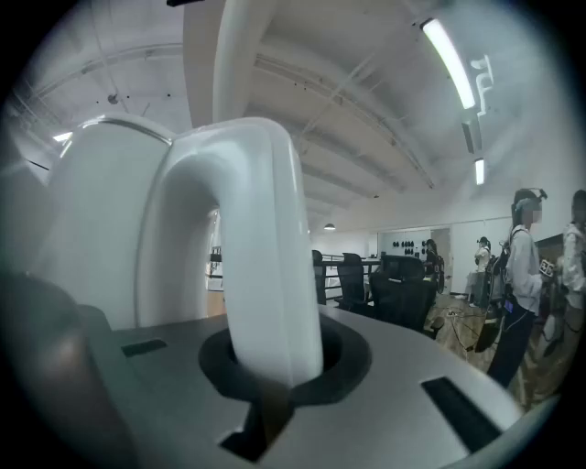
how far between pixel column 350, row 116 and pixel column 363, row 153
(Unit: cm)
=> Roughly 118.9 cm
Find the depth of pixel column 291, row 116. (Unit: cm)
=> Roughly 233.3 cm
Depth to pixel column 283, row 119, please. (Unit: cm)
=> Roughly 240.8 cm
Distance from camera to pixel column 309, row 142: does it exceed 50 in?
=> Yep
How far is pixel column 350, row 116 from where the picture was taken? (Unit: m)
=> Roughly 2.109 m
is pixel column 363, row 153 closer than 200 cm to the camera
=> Nope
